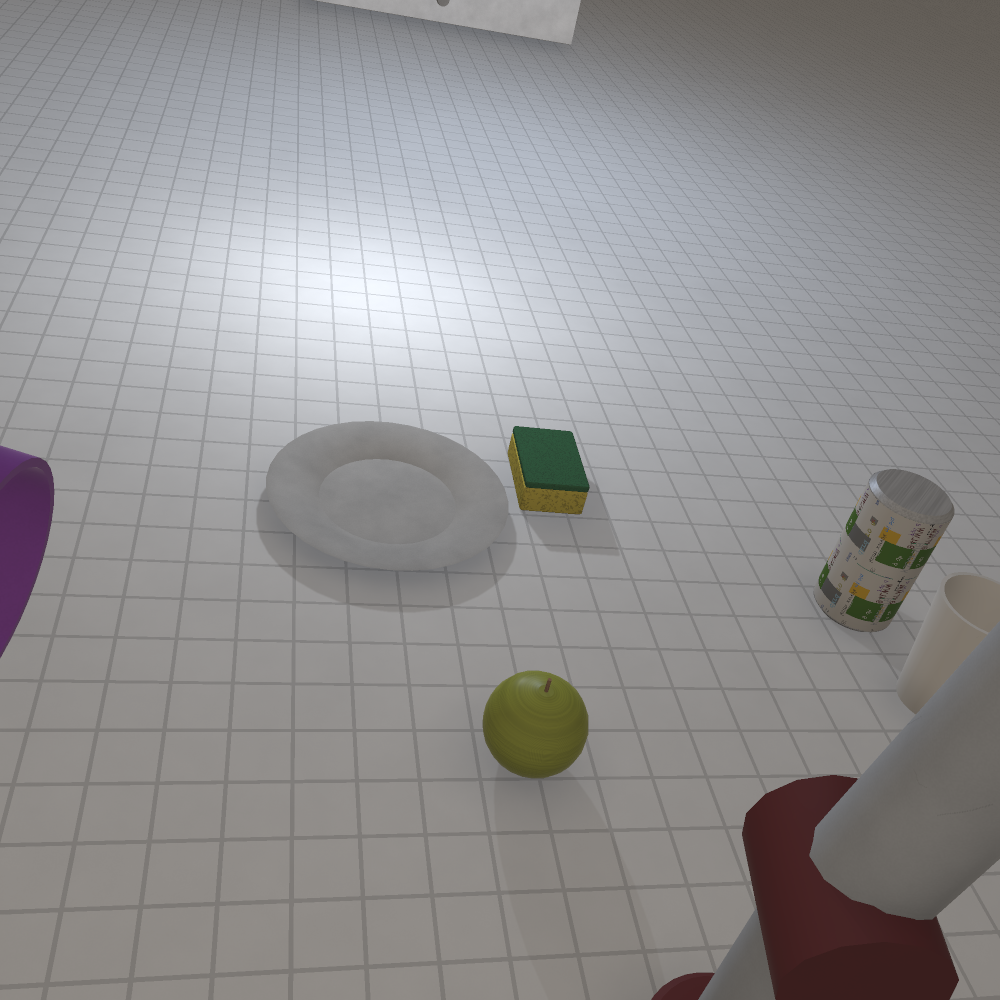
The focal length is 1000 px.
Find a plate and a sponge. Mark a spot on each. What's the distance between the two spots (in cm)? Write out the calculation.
Plate: pixel (387, 495), depth: about 82.4 cm
Sponge: pixel (547, 470), depth: about 84.9 cm
Gap across the image: about 13.5 cm
Depth gap = 84.9 - 82.4 = 2.5 cm
Total distance = sqrt(gap across the image^2 + depth gap^2) = sqrt(13.5^2 + 2.5^2) = 13.7 cm
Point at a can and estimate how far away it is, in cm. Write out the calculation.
Position in the image: (882, 549)
Edge pixels: (837, 622), (923, 477)
Span in the image = sqrt((923 - 837)^2 + (622 - 477)^2) = 169 px
Physical span: about 13.2 cm
Depth = focal length * physical span / span in the image = 1000 * 13.2 / 169 = 78.1 cm
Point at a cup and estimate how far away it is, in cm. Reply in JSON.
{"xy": [948, 635], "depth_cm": 69.6}
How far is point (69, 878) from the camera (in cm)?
52.1
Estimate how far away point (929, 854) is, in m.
0.339
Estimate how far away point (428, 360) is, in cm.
102.2
